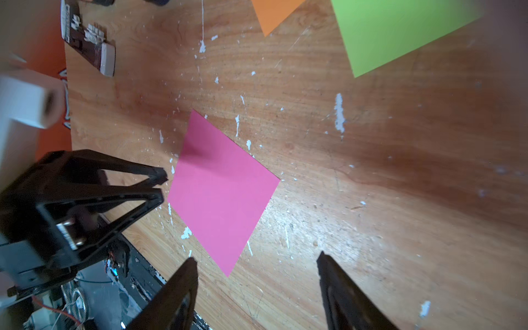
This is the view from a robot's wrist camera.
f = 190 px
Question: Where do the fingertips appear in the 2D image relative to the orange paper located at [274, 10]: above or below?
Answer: below

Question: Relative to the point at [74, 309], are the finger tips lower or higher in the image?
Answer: higher

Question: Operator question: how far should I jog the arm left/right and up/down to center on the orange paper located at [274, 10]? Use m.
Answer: 0.012 right, 0.127 up

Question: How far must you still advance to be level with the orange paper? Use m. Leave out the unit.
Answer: 0.143

